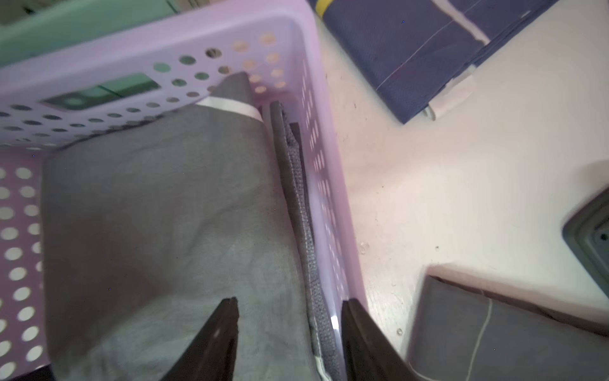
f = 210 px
<question>What's the camera's distance to the point at (x=278, y=217)?</question>
<answer>15.5 centimeters.</answer>
<question>Estimate how far from the lens the point at (x=470, y=207) is.</question>
<answer>17.0 centimeters.</answer>
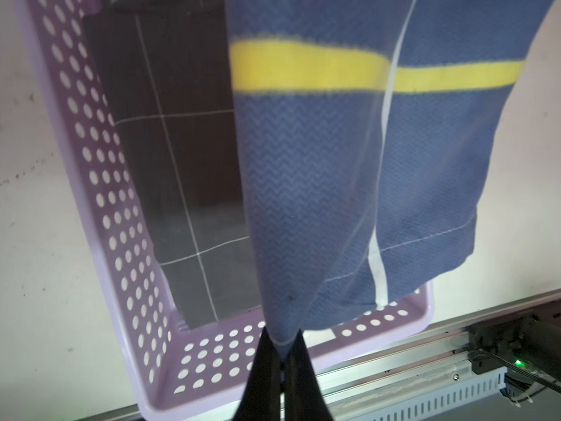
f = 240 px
<question>What's the camera's distance to the point at (x=523, y=315)?</question>
<answer>34.5 centimeters.</answer>
<question>Estimate how far from the lens the point at (x=37, y=98) is.</question>
<answer>20.1 centimeters.</answer>
